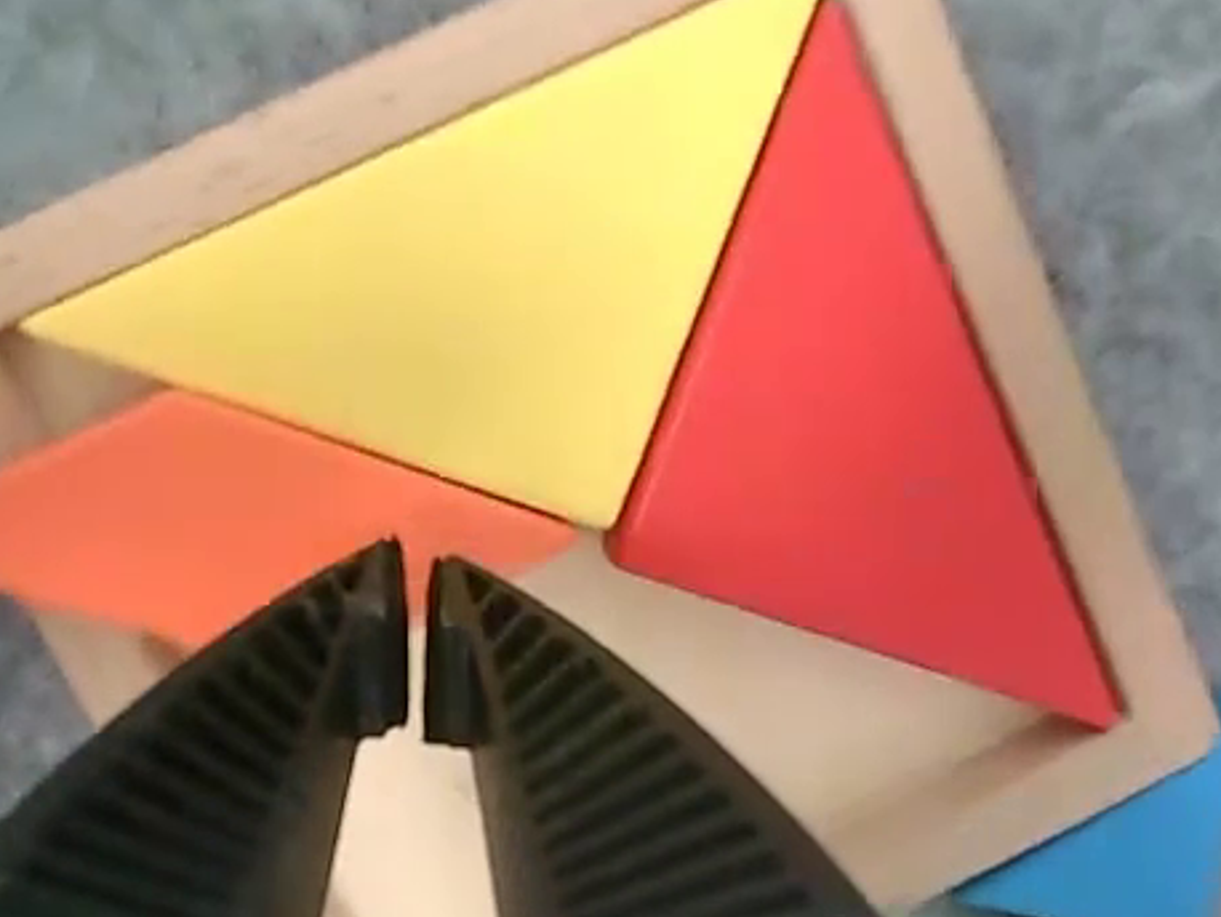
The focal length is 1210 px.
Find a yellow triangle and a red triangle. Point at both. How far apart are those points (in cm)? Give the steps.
Yellow triangle: at (459, 286), depth ≈ 13.5 cm
Red triangle: at (857, 422), depth ≈ 14.2 cm
Gap across the image ≈ 4.9 cm
Depth gap = 14.2 − 13.5 = 0.7 cm
Total distance = √(gap across the image² + depth gap²) = √(4.9² + 0.7²) = 4.9 cm
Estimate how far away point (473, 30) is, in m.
0.132
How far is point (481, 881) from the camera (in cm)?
15.4
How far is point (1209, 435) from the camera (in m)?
0.154
